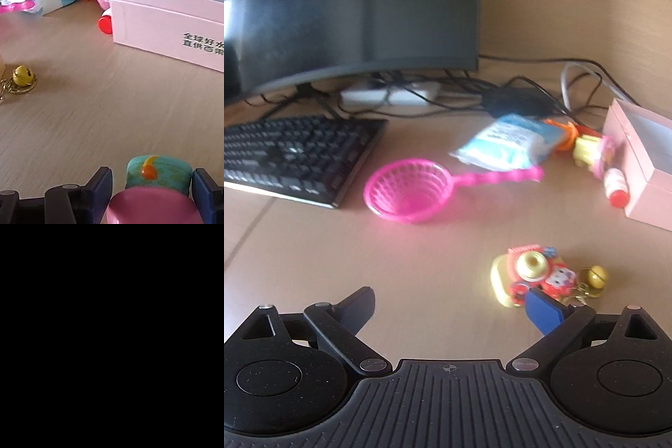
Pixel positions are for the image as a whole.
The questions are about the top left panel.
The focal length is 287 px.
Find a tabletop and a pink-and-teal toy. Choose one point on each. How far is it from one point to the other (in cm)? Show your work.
Tabletop: at (185, 115), depth ≈ 22.3 cm
Pink-and-teal toy: at (153, 209), depth ≈ 11.2 cm
Offset across the image ≈ 4.3 cm
Depth offset = 22.3 − 11.2 = 11.1 cm
Straight-line distance = √(offset across the image² + depth offset²) = √(4.3² + 11.1²) = 11.9 cm
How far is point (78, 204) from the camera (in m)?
0.094
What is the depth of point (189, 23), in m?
0.237
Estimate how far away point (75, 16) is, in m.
0.336
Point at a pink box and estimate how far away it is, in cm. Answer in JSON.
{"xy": [220, 20], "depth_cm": 22.5}
